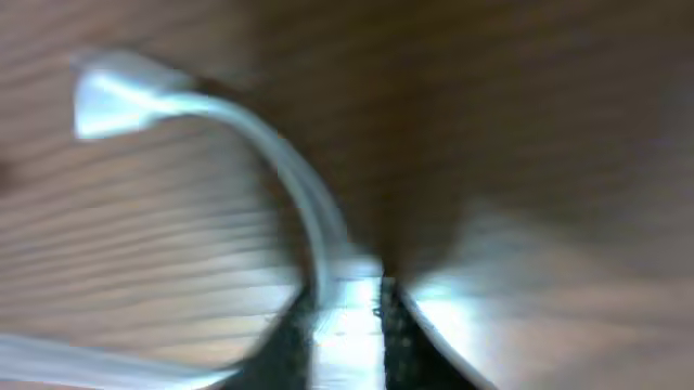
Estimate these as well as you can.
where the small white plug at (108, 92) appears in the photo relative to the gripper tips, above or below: above
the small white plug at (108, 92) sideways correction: left 53 millimetres
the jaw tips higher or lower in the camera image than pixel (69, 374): higher
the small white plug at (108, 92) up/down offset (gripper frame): up 59 millimetres
